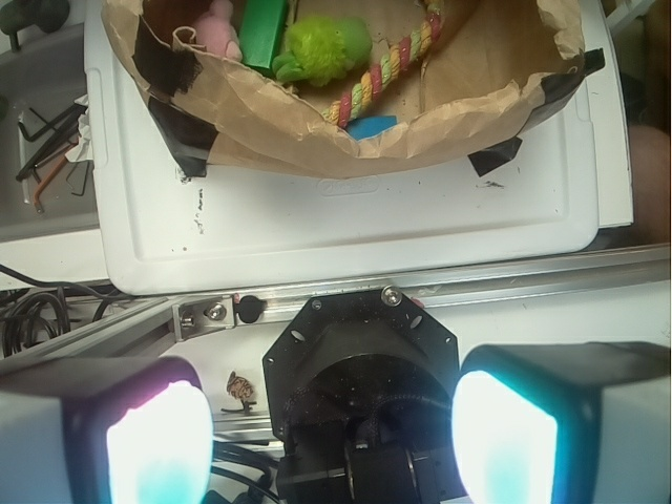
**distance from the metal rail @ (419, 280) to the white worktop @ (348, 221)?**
Around 7.0 centimeters

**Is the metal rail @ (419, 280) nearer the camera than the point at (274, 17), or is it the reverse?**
The point at (274, 17)

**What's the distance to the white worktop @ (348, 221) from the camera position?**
Around 25.4 centimeters

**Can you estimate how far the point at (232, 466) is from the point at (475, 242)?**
Around 27.3 centimeters

